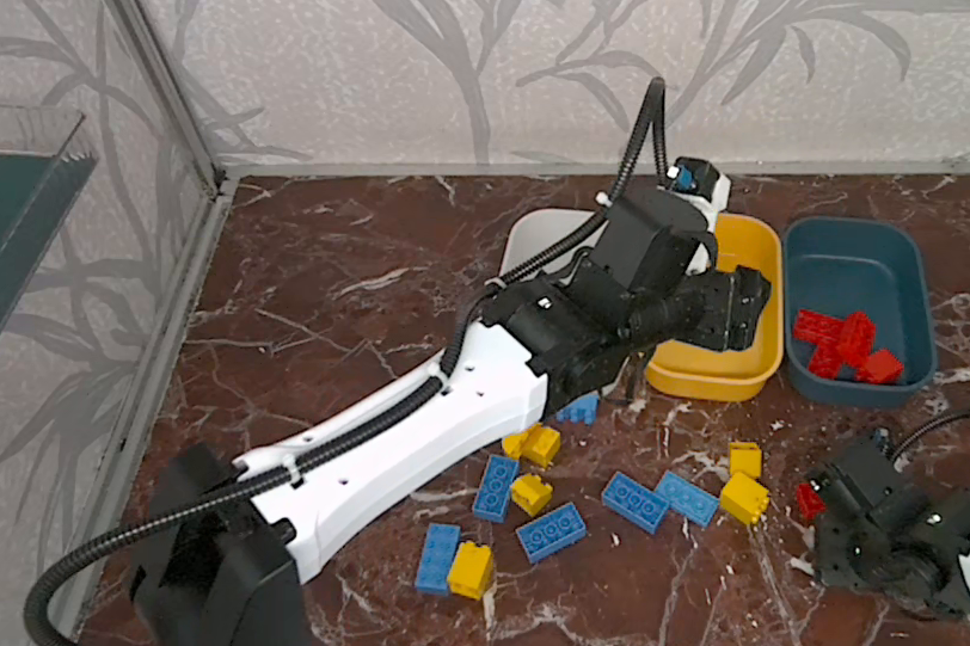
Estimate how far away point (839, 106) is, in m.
1.201
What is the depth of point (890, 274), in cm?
110.5
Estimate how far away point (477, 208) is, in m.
1.195
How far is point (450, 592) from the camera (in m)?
0.861
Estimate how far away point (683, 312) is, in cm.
67.0
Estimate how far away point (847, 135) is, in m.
1.238
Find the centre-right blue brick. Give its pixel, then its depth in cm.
(675, 492), 93.0 cm
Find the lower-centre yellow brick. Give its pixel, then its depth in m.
(743, 494), 0.903 m
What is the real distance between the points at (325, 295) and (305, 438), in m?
0.646
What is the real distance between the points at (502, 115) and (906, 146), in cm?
57.5
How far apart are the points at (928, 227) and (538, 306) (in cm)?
78.3
